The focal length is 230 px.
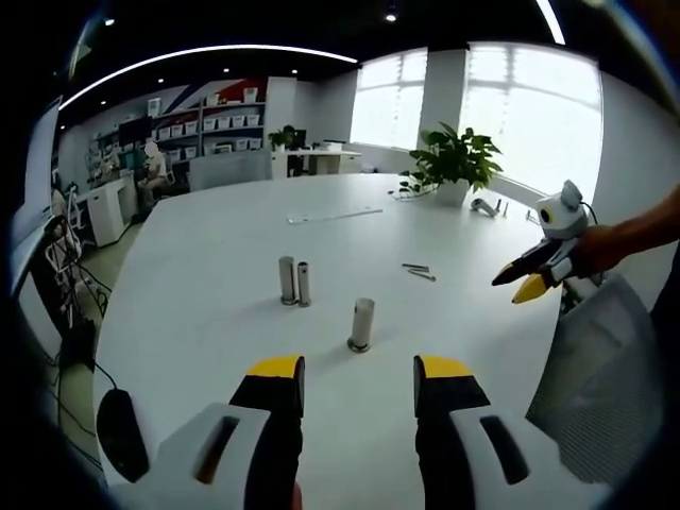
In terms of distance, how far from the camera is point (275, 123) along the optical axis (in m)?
4.261

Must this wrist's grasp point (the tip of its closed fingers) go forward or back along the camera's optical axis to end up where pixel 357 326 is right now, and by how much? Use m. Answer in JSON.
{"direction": "forward", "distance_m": 0.109}

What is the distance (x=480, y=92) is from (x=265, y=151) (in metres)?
2.587

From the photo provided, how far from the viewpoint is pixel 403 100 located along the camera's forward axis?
9.327ft

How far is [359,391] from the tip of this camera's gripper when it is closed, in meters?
0.106

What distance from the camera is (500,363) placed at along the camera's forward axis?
0.222m

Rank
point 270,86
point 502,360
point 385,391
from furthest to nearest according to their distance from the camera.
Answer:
point 270,86 → point 502,360 → point 385,391

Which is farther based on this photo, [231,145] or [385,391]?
[231,145]

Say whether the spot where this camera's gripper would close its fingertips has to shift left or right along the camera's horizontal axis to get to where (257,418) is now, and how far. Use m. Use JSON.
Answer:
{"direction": "left", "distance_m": 0.035}

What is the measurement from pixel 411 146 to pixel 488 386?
134.53 inches

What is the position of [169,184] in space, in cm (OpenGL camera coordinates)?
(-370.1, 149.1, -311.7)

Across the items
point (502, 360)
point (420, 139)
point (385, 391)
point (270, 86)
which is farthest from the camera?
point (270, 86)

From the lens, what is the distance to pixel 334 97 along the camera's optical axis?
413.6 centimetres

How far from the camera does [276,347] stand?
228mm

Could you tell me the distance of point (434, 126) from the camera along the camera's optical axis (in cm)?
249.0

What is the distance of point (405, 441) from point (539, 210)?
348mm

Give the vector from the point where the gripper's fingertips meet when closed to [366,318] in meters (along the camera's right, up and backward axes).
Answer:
(0.007, 0.001, -0.101)

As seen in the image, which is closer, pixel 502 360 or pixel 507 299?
pixel 502 360

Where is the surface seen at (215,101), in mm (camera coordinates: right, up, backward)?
(-3023, 3393, -3199)

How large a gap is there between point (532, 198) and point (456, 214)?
69.65 inches

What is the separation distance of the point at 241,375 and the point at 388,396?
0.150 meters

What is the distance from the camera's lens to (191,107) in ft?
9.827

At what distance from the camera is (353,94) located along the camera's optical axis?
365.5 cm

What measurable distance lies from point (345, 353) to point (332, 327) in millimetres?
41

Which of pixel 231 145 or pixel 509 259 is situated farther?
pixel 231 145

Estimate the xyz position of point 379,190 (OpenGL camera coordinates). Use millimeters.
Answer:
(105, 301, -949)

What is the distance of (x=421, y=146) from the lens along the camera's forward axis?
9.127 ft
